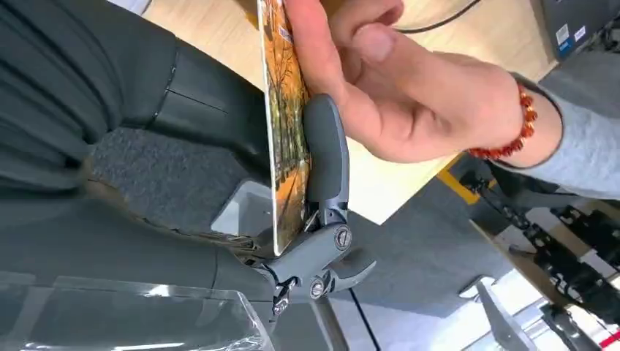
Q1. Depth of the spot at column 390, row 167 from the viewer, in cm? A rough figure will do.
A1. 50 cm

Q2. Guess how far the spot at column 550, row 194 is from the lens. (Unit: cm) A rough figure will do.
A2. 96 cm

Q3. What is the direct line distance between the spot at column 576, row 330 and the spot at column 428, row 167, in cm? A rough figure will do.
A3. 156 cm

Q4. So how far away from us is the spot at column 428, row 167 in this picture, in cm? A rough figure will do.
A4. 53 cm

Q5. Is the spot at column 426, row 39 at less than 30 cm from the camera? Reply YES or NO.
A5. NO

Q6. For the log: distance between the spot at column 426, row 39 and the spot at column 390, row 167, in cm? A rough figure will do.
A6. 19 cm

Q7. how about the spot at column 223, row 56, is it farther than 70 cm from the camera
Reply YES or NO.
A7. NO

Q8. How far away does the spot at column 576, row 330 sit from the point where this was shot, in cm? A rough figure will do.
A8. 145 cm

